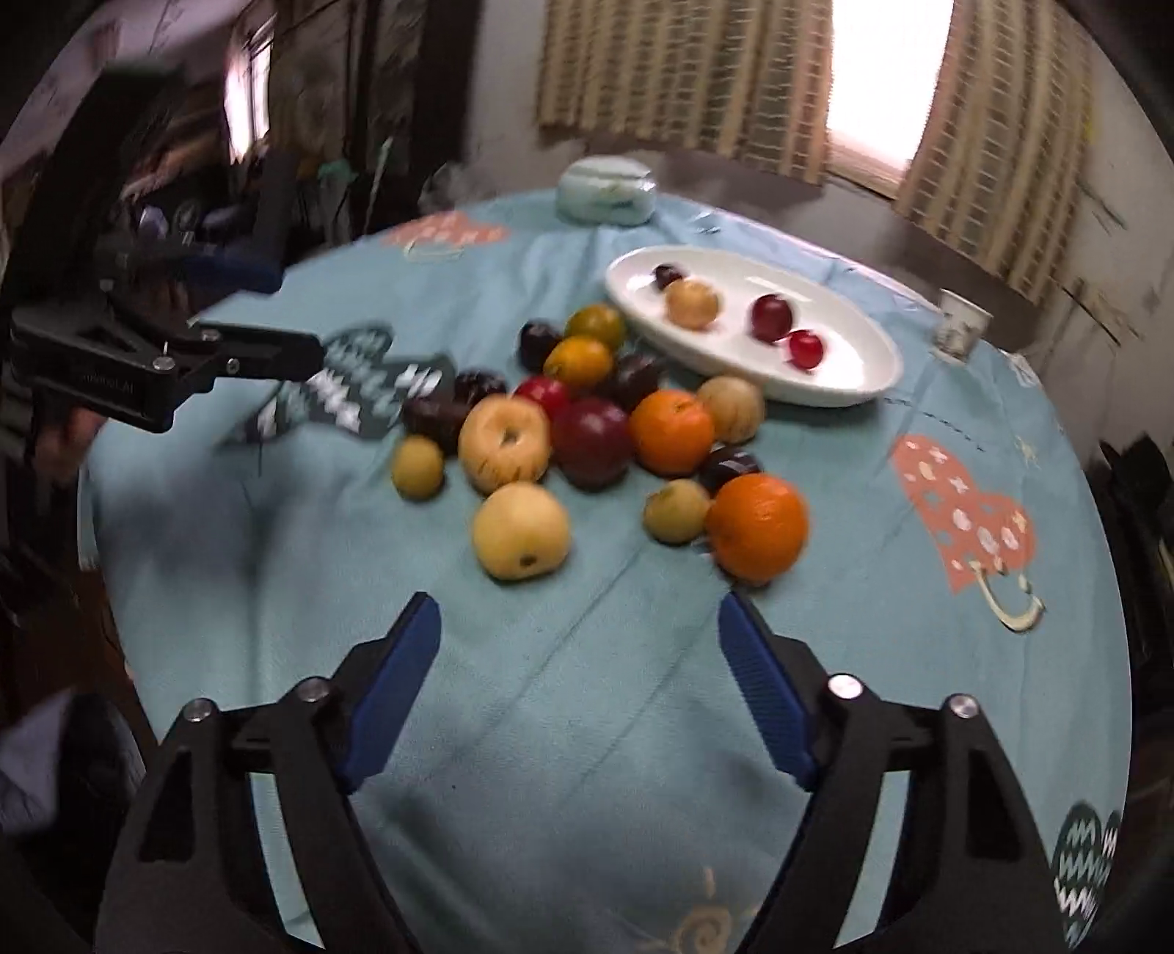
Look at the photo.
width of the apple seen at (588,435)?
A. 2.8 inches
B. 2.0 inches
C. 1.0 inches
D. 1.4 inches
D
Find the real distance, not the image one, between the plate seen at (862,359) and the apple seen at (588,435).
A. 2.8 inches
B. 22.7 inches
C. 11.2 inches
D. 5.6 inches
C
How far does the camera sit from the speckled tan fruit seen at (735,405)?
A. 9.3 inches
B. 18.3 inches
A
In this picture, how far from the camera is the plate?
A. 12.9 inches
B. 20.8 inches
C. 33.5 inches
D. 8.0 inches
A
